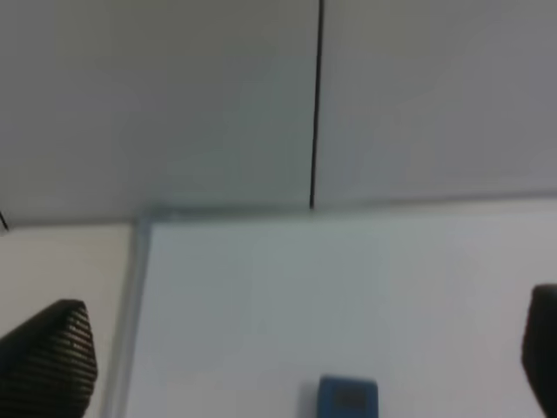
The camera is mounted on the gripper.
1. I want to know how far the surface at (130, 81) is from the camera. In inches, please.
18.7 in
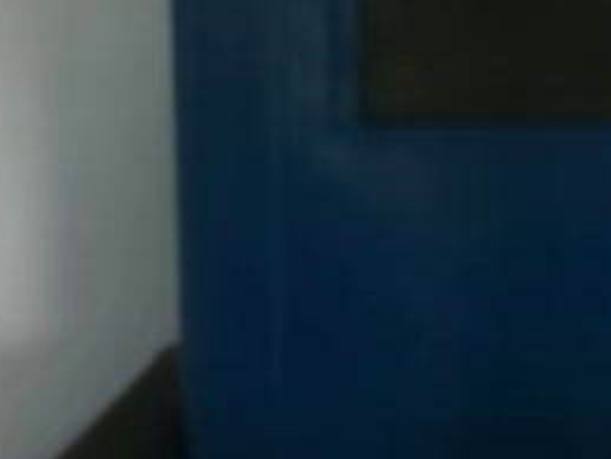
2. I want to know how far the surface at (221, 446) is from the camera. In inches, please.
3.8 in
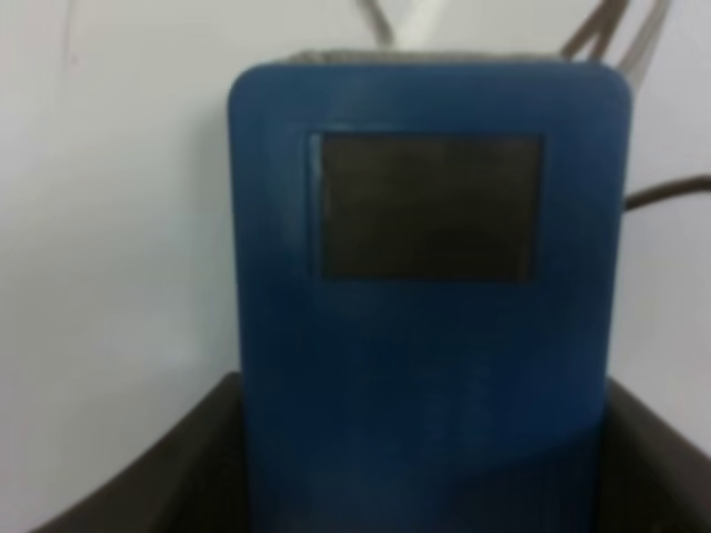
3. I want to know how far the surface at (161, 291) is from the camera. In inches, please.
5.0 in
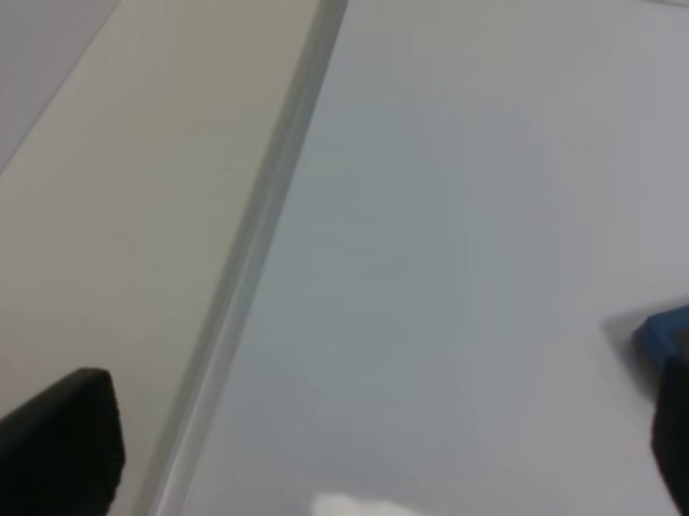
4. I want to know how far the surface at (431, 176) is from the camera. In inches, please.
18.0 in
